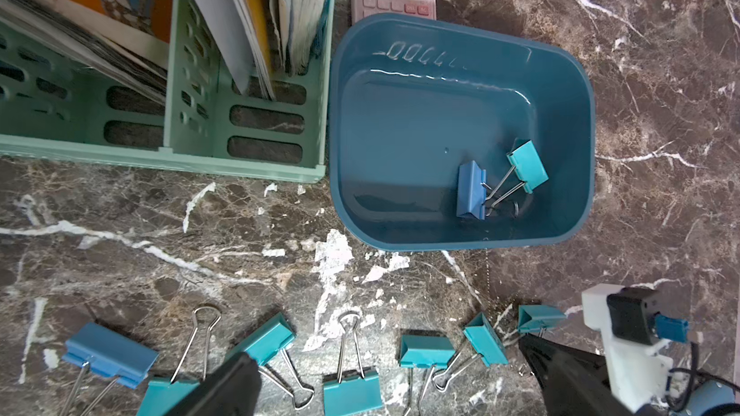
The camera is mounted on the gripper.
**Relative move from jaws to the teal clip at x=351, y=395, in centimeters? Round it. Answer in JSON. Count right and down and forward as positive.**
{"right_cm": -4, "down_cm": 18, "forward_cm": 10}

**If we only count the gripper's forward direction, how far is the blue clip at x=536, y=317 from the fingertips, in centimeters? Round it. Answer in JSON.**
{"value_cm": 18}

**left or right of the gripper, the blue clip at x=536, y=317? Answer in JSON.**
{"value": "right"}

